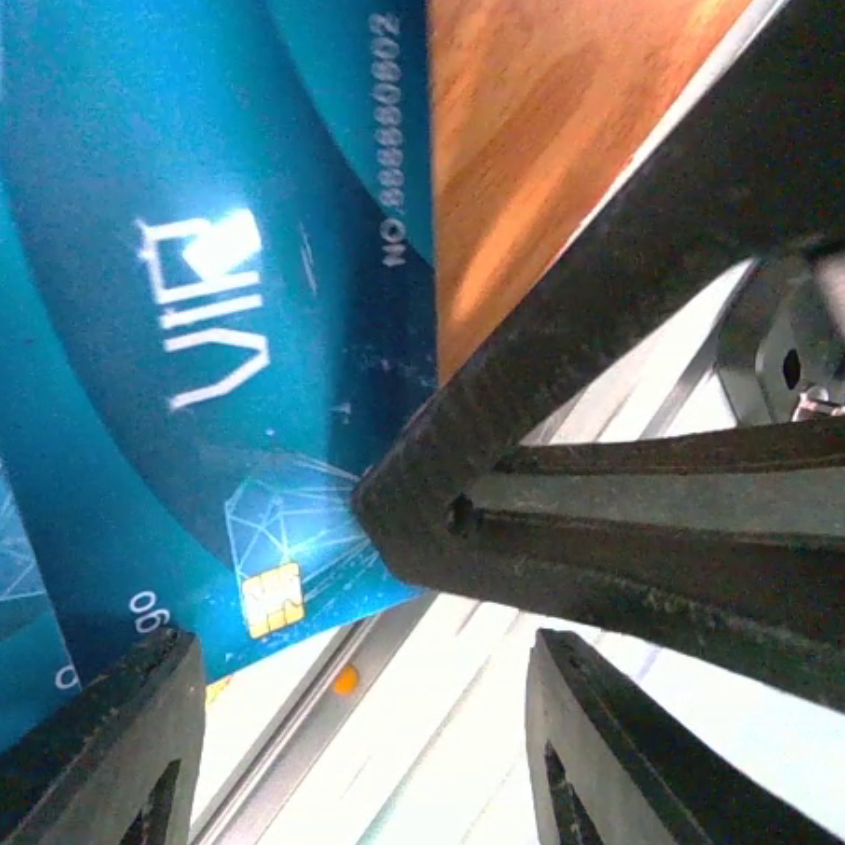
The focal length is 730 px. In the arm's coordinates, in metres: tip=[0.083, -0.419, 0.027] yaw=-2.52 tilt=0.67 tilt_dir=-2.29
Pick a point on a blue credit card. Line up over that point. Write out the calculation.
Blue credit card: at (165, 178)
Going straight down, the gripper lands at: (305, 618)
Error right in the picture ~ -0.017 m
Error up in the picture ~ 0.061 m
Picture right, in the arm's axes = (cos(yaw), sin(yaw)) = (cos(-2.52), sin(-2.52)) = (-0.813, -0.582)
Picture up, in the arm's axes = (-sin(yaw), cos(yaw)) = (0.582, -0.813)
Move = error right * picture right + error up * picture up = -0.017 * (-0.813, -0.582) + 0.061 * (0.582, -0.813) = (0.049, -0.040) m
Goal = tip + move = (0.083, -0.419) + (0.049, -0.040) = (0.132, -0.459) m
Distance to move = sqrt(0.049**2 + (-0.040)**2) = 0.063 m
Lined up to begin with (within 0.02 m)? 0.063 >= 0.02, so no
